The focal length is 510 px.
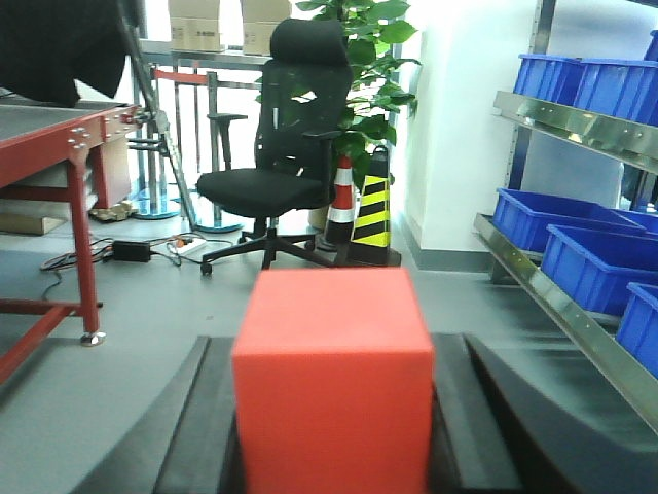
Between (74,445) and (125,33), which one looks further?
(125,33)

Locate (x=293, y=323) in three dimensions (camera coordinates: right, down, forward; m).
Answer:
(-0.006, 0.016, 0.084)

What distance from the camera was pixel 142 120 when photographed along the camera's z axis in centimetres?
211.2

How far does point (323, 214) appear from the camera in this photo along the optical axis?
2.908m

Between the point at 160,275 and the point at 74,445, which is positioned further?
the point at 160,275

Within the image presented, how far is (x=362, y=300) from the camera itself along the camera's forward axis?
3.55 inches

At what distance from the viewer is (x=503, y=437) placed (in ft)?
0.265

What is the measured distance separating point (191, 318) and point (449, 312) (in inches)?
41.71

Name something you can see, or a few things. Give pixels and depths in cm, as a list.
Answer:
- red-framed bench (40,129): 145.0 cm

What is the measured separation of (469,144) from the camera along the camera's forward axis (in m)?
2.325

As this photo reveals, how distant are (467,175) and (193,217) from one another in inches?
59.13

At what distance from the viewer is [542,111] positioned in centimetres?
170.8

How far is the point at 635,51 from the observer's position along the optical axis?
6.926ft

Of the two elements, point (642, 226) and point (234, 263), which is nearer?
point (642, 226)

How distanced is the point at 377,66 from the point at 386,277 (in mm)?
2704

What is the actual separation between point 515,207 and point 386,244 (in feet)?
2.323

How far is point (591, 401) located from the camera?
163.0 cm

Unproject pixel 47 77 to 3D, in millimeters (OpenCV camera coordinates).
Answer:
(-998, -537, 1816)
